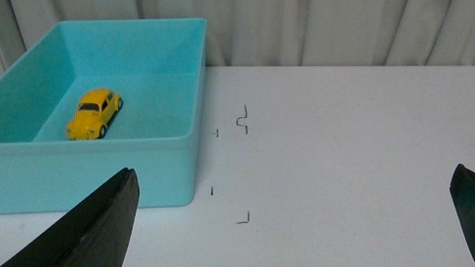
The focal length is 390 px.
<question>Quick one: is the yellow beetle toy at (x=94, y=114) leftward of the tool tip?</question>
<answer>Yes.</answer>
<question>What's the approach-axis offset to the yellow beetle toy at (x=94, y=114) from the fingertips? Round it.</question>
<answer>About 33 cm along the axis.</answer>
